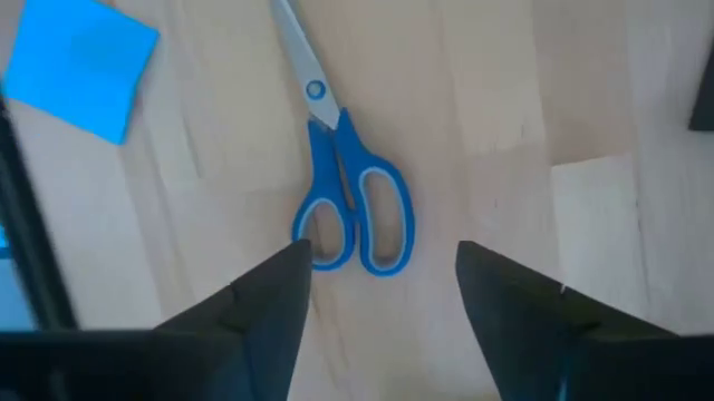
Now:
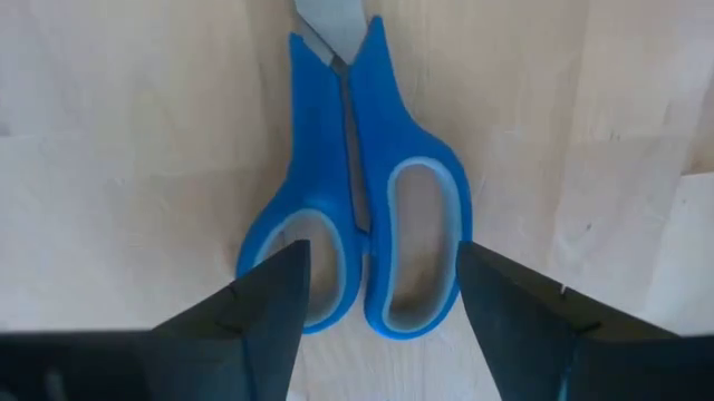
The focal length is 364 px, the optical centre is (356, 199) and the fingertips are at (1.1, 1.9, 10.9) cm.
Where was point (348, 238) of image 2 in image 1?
[344, 214]
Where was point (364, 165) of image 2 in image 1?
[345, 173]
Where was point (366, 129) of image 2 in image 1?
[344, 156]
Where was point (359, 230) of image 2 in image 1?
[350, 209]
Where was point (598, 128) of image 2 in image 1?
[480, 144]
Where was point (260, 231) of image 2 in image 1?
[301, 213]
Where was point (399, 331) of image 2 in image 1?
[382, 270]
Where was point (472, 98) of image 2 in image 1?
[402, 138]
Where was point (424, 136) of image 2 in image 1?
[374, 157]
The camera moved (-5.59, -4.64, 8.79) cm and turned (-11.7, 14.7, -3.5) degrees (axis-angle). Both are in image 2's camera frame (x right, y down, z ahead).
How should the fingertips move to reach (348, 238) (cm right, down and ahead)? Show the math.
Match in image 1: (344, 214)
Lens distortion: small
Corrected for the turn = (344, 214) rotated by (11.7, -14.7, 3.5) degrees = (248, 134)
Parallax in y = 134 − 238 = -104 px
Pixels from centre = 134 − 199 = -65 px
Depth = (focal length × move down − pixels from centre × move ahead) ÷ parallax = (364 × (-4.64) − (-65) × 8.79) ÷ (-104) = (-1688.96 − (-571.35)) ÷ (-104) = -1117.61 ÷ (-104) = 10.7 cm
Right of the camera = (x − centre x) × depth ÷ focal length = (348 − 356) × 10.7 ÷ 364 = -0.2 cm
Down from the camera = (y − centre y) × depth ÷ focal length = (238 − 199) × 10.7 ÷ 364 = 1.1 cm
From the fingertips = (right, down, depth) − fingertips = (-0.2, 1.1, 10.7) − (1.1, 1.9, 10.9) = (-1.3, -0.8, -0.2) cm
Would the fingertips close on that exact spot? yes
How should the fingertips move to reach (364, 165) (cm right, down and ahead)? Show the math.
Match in image 1: (345, 173)
Lens distortion: small
Corrected for the turn = (345, 173) rotated by (11.7, -14.7, 3.5) degrees = (250, 89)
Parallax in x = 250 − 364 = -114 px
Pixels from centre = 250 − 356 = -106 px
Depth = (focal length × move right − pixels from centre × move ahead) ÷ parallax = (364 × (-5.59) − (-106) × 8.79) ÷ (-114) = (-2034.76 − (-931.74)) ÷ (-114) = -1103.02 ÷ (-114) = 9.7 cm
Right of the camera = (x − centre x) × depth ÷ focal length = (364 − 356) × 9.7 ÷ 364 = 0.2 cm
Down from the camera = (y − centre y) × depth ÷ focal length = (165 − 199) × 9.7 ÷ 364 = -0.9 cm
From the fingertips = (right, down, depth) − fingertips = (0.2, -0.9, 9.7) − (1.1, 1.9, 10.9) = (-0.9, -2.8, -1.2) cm
Would the fingertips close on that exact spot? no
